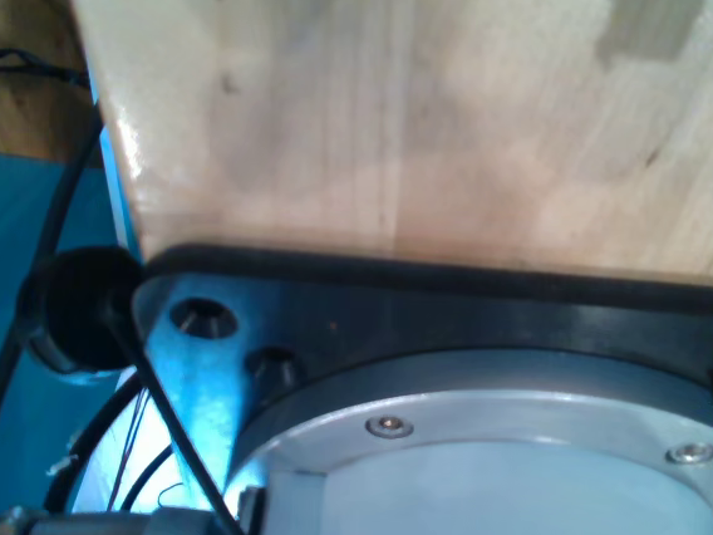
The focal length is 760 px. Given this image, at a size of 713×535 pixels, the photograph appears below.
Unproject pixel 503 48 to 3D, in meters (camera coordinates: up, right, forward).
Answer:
(0.028, 0.019, 0.099)

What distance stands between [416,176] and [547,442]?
58 millimetres

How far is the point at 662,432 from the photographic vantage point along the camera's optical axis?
0.446ft

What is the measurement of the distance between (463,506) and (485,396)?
0.020m

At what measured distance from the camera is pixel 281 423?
148 mm

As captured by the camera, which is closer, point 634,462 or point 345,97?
point 345,97

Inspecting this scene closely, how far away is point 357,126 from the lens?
0.110 m

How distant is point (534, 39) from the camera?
0.322 feet

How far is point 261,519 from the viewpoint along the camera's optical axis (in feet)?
0.501

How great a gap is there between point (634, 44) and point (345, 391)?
0.255ft

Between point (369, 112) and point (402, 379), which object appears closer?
point (369, 112)

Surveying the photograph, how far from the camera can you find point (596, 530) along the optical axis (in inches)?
5.24

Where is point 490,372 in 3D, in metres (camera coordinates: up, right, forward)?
(-0.019, 0.024, 0.135)

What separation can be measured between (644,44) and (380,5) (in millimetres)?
34

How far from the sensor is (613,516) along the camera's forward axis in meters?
0.136

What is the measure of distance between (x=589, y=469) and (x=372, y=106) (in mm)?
80

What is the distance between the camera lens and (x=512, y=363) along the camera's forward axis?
0.443 ft

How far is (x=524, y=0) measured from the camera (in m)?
0.094

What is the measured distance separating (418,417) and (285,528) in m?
0.037

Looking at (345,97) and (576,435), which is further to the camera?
(576,435)

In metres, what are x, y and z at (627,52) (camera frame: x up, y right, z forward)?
(0.027, 0.035, 0.098)
